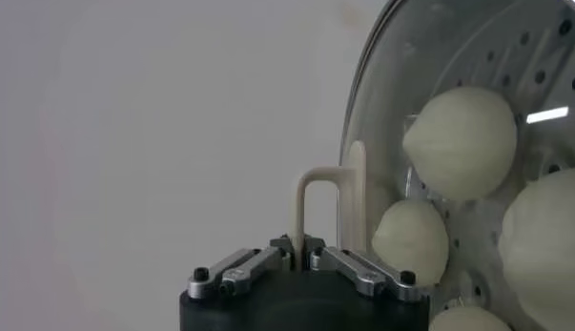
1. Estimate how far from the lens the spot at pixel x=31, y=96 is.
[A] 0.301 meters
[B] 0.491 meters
B
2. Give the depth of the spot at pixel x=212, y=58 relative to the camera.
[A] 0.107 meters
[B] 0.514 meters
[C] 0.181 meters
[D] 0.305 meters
B
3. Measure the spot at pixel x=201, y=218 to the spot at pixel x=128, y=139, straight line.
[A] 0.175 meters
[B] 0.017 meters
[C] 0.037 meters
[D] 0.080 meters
A
